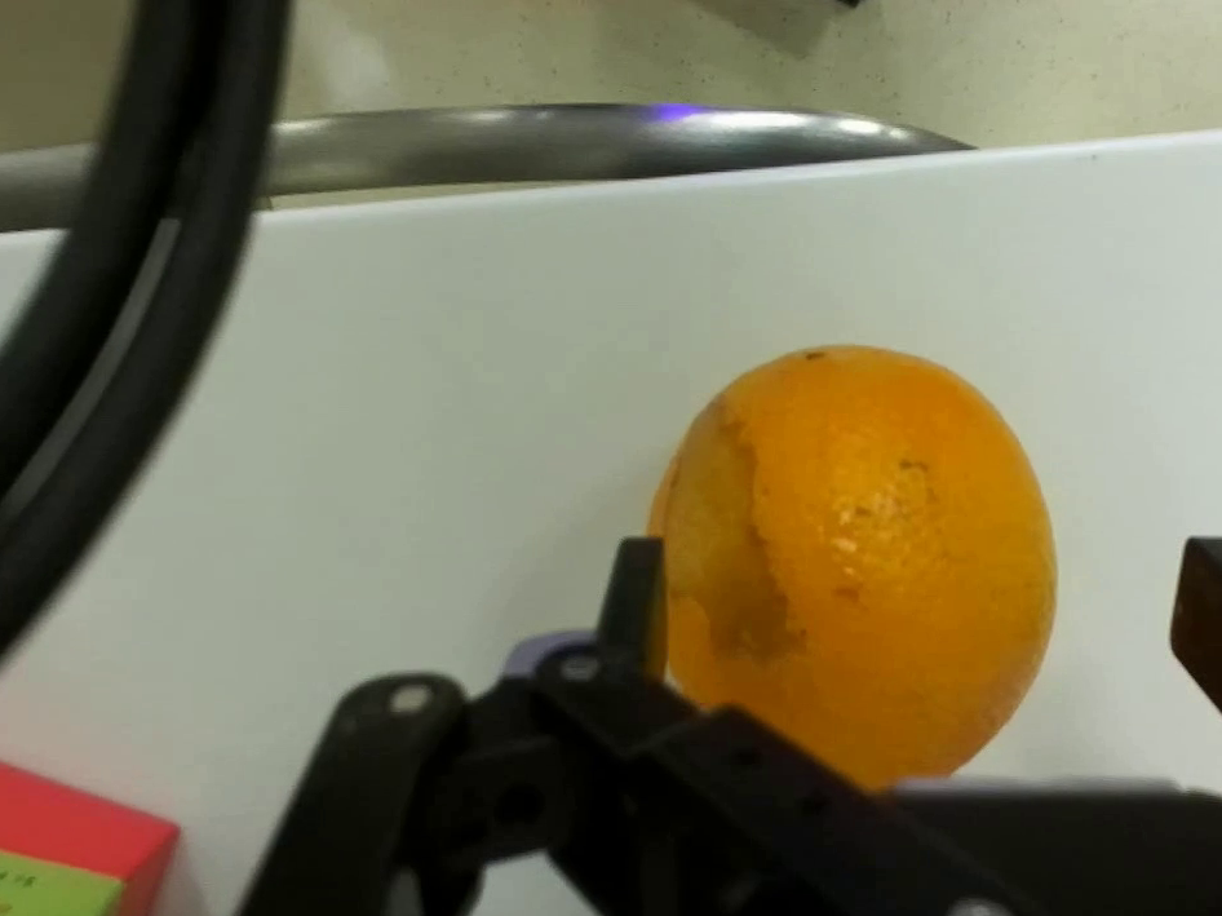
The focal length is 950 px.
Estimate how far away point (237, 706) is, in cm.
25.3
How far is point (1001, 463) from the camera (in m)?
0.174
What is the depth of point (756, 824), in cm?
8.3
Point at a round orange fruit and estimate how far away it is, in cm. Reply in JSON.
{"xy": [849, 512], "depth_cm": 16.1}
